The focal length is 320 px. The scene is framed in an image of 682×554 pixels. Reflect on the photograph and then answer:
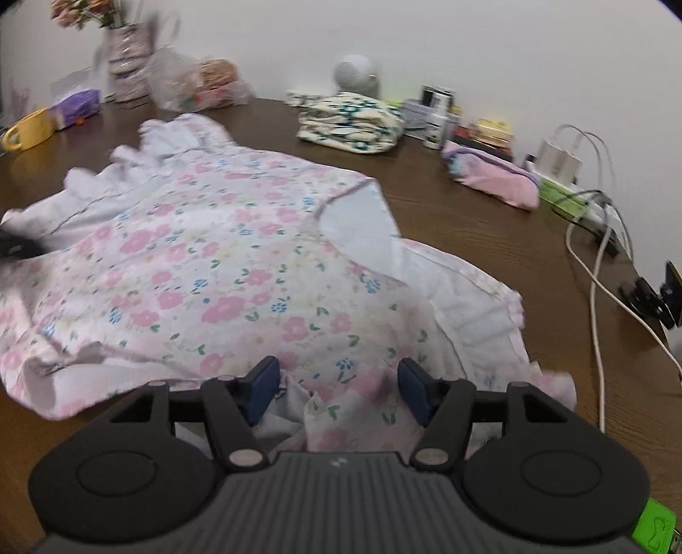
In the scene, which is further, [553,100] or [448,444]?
[553,100]

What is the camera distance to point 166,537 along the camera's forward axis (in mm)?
32

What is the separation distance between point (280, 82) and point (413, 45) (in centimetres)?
30.8

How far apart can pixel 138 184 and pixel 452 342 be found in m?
0.327

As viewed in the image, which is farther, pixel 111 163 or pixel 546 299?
pixel 111 163

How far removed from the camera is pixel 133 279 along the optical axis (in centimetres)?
17.7

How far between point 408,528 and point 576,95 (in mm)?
683

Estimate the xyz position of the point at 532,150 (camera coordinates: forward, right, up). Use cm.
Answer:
(50.0, 37.1, 27.4)

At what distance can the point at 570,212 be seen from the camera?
397 millimetres

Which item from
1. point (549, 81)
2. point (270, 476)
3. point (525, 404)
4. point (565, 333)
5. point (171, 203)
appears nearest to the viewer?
point (270, 476)

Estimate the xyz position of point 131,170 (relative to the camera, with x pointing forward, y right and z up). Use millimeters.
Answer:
(279, -234, 133)

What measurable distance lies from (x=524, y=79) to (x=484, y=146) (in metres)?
0.187

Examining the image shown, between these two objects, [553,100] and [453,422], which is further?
[553,100]

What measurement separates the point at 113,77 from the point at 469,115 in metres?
0.956

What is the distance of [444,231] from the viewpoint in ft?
0.984

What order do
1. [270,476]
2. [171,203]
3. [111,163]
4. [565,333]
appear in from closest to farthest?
[270,476] → [565,333] → [171,203] → [111,163]

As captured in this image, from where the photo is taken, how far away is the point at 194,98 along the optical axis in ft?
1.669

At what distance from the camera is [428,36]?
44.1cm

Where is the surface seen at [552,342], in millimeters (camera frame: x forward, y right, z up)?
(214, 169, -43)

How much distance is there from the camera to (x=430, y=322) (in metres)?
0.166

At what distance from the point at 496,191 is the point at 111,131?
68.7 centimetres

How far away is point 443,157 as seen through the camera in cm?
41.9

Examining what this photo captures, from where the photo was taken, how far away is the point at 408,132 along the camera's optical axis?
0.505 m
